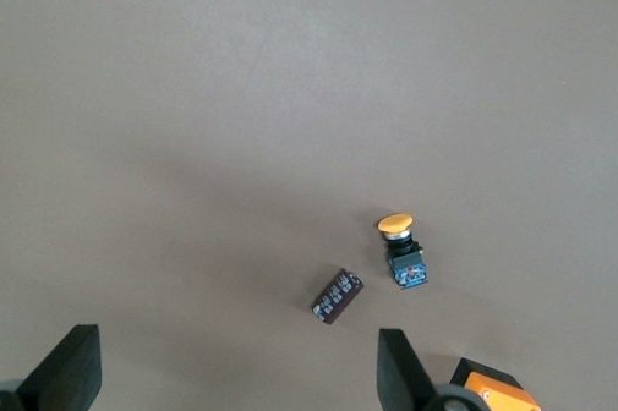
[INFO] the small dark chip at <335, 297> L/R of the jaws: right
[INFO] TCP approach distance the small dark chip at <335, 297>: 36 cm
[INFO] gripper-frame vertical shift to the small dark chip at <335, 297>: down: 13 cm
